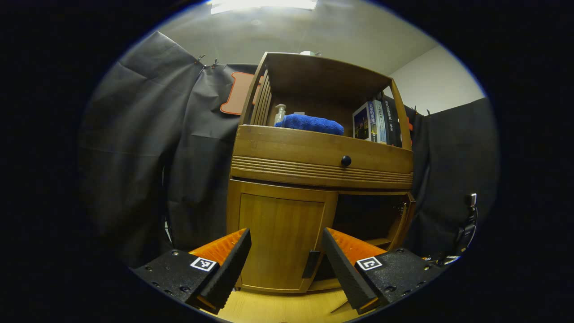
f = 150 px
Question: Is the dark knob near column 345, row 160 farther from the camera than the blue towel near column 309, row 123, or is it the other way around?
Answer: the blue towel

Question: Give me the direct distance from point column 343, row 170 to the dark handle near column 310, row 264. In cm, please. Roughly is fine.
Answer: 31 cm

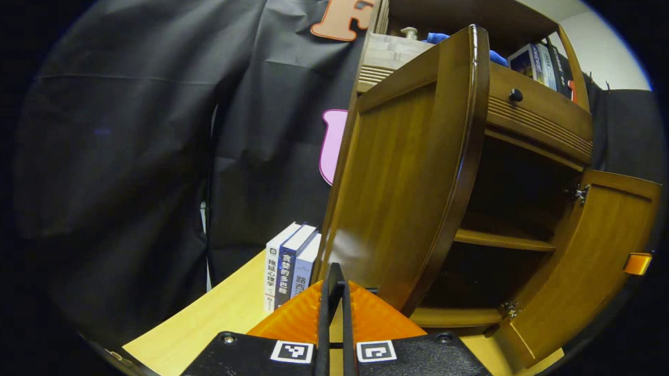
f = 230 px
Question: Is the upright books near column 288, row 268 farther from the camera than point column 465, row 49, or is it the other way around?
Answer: the upright books near column 288, row 268

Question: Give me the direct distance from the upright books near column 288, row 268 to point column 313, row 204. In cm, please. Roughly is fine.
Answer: 36 cm

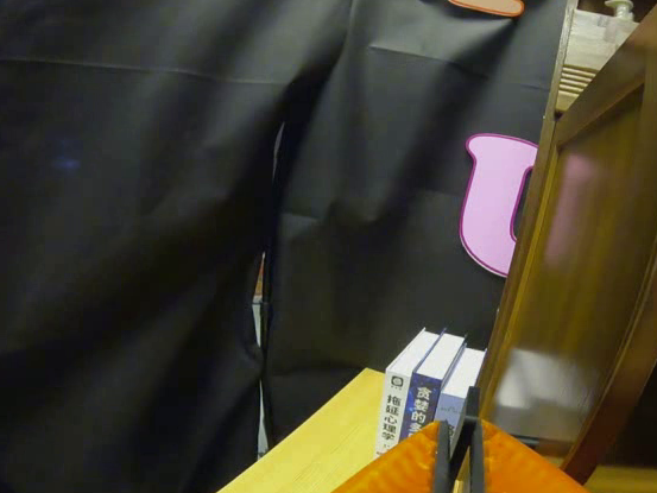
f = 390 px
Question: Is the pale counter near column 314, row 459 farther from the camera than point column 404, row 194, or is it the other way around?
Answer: point column 404, row 194

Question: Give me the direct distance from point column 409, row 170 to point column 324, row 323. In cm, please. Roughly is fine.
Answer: 36 cm

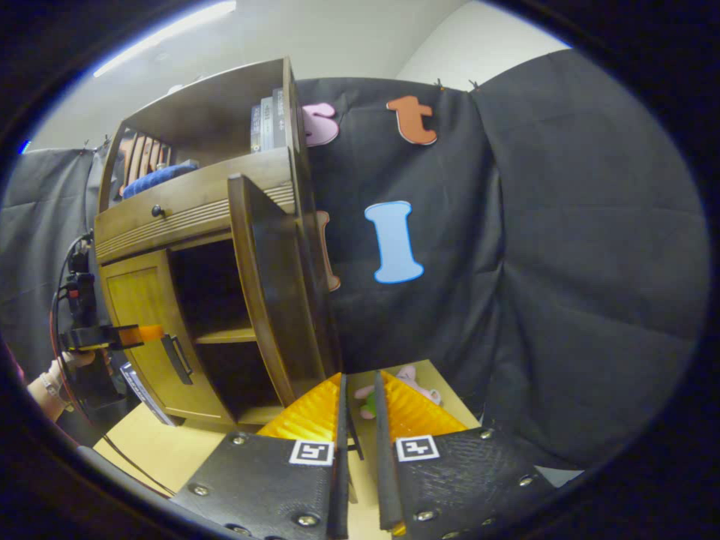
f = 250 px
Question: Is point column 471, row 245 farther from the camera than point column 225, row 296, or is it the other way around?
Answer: point column 471, row 245

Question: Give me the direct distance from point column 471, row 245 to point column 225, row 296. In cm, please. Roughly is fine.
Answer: 86 cm

